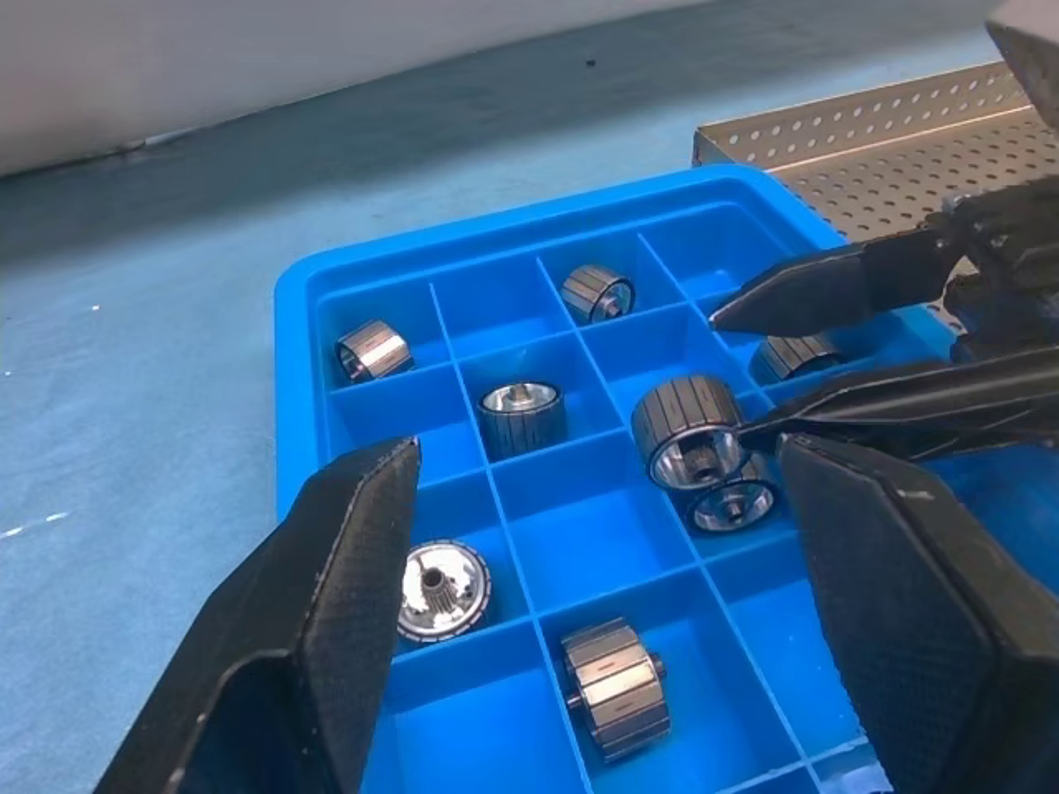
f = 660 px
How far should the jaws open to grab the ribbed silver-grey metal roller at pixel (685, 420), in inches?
Approximately 1.3in.
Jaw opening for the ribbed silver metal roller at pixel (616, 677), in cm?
Best guess: 2.9cm.
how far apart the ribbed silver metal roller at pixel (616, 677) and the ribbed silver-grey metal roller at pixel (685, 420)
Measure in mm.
Roughly 77mm in a straight line.
